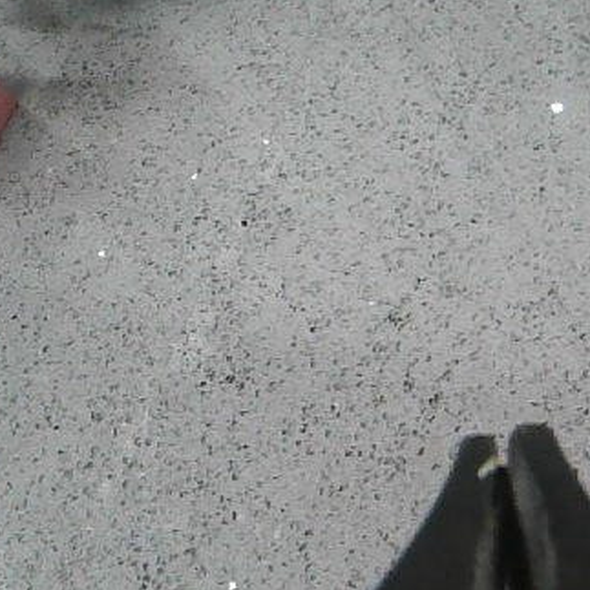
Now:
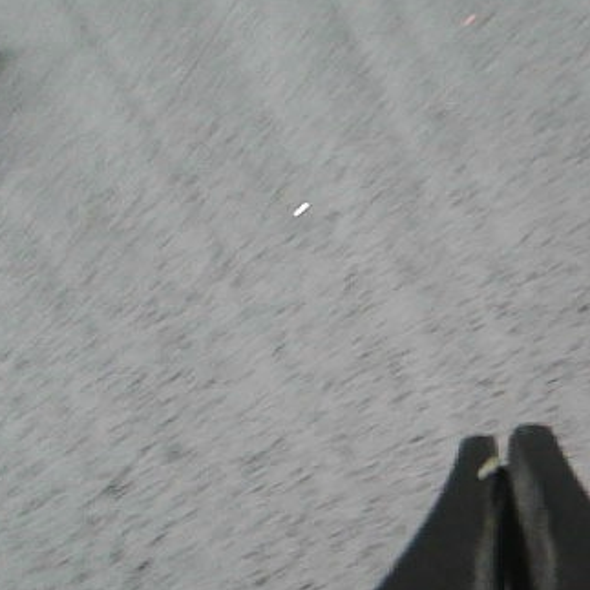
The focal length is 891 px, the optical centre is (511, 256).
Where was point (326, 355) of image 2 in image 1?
[576, 210]
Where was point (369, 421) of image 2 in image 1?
out of view
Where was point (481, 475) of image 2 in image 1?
on the gripper
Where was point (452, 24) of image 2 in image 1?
out of view
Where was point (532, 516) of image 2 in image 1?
on the gripper
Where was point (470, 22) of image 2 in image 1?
out of view
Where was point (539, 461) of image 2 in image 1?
on the gripper
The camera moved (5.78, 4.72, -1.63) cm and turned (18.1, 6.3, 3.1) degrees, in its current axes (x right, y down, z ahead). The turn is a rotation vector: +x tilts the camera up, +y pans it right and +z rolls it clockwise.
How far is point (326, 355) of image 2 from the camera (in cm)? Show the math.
Match in image 1: (576, 210)
Lens distortion: small
With the camera's turn undone = (576, 210) rotated by (-18.1, -6.3, -3.1) degrees = (483, 496)
Parallax in x = 483 − 326 = 157 px
Pixels from centre = 483 − 511 = -28 px
Depth = (focal length × move right − pixels from centre × move ahead) / parallax = (891 × 5.78 − (-28) × (-1.63)) / 157 = (5149.98 − 45.64) / 157 = 5104.34 / 157 = 32.5 cm
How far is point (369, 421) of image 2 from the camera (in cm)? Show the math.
Match in image 1: out of view, so can't triangulate
Estimated depth ≈ 30.0 cm
